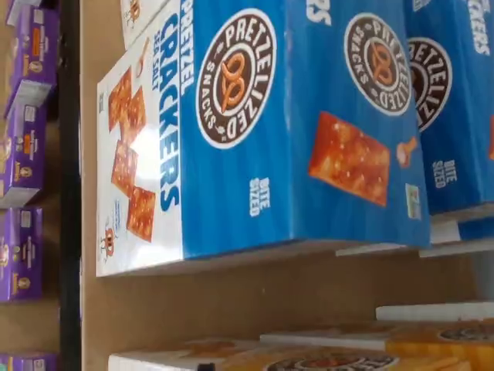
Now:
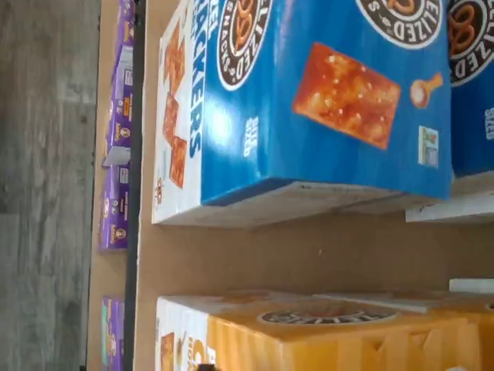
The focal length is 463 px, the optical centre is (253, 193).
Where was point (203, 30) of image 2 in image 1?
[172, 84]
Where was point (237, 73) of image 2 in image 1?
[228, 132]
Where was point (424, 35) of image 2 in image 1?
[401, 104]
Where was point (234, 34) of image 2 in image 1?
[219, 94]
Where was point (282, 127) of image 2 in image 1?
[300, 190]
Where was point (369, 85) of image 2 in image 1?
[367, 149]
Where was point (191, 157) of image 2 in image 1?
[165, 210]
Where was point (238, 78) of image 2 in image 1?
[231, 137]
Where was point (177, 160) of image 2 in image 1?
[139, 211]
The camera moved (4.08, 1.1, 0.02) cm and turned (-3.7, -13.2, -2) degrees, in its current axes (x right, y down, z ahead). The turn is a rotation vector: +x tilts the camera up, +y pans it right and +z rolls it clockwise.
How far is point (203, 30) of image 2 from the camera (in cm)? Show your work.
In image 1: (172, 84)
Lens distortion: small
With the camera's turn undone = (172, 84) rotated by (3.7, 13.2, 2) degrees = (283, 52)
Disparity in x = 283 − 203 = 80 px
Pixels from centre = 283 − 253 = 30 px
Depth = (focal length × move right − pixels from centre × move ahead) ÷ disparity = (463 × 4.08 − 30 × 0.02) ÷ 80 = (1889.04 − 0.6) ÷ 80 = 1888.44 ÷ 80 = 23.6 cm
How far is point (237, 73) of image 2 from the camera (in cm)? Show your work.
In image 1: (228, 132)
Lens distortion: small
With the camera's turn undone = (228, 132) rotated by (3.7, 13.2, 2) degrees = (339, 101)
Disparity in x = 339 − 237 = 102 px
Pixels from centre = 339 − 253 = 86 px
Depth = (focal length × move right − pixels from centre × move ahead) ÷ disparity = (463 × 4.08 − 86 × 0.02) ÷ 102 = (1889.04 − 1.72) ÷ 102 = 1887.32 ÷ 102 = 18.5 cm
